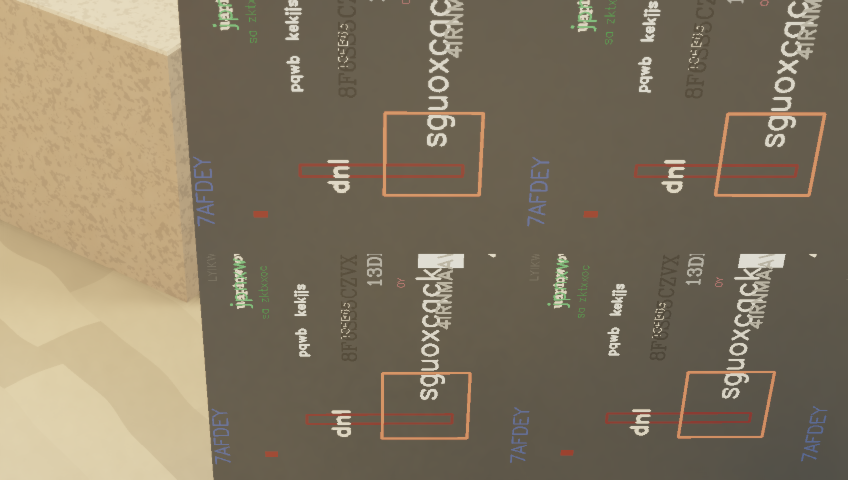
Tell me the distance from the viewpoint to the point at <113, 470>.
about 0.452 meters

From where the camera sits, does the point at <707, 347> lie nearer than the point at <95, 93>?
yes

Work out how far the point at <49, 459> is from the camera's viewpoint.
about 0.454 meters

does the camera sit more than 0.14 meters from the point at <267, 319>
yes

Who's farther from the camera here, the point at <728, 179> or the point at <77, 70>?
the point at <77, 70>

